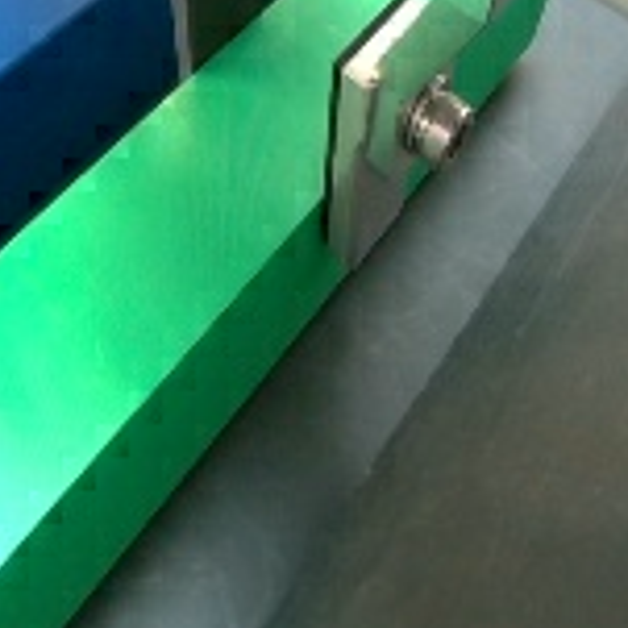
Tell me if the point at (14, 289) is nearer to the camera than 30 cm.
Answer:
yes
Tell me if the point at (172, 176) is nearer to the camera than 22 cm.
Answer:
yes
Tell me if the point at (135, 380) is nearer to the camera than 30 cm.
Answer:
yes
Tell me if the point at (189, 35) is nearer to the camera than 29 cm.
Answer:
yes
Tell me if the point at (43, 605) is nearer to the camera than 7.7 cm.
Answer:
no
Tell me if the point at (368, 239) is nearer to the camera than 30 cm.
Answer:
yes
